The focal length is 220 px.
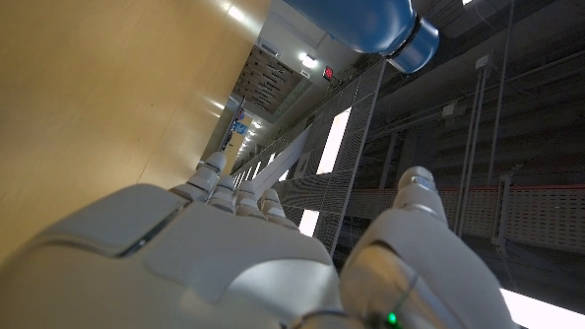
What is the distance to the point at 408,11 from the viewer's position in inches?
6.96

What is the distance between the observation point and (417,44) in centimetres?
19.5

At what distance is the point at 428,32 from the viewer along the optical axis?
0.639 feet

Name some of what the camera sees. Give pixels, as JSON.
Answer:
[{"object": "bottle", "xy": [355, 14]}]

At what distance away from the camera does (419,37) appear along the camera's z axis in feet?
0.635
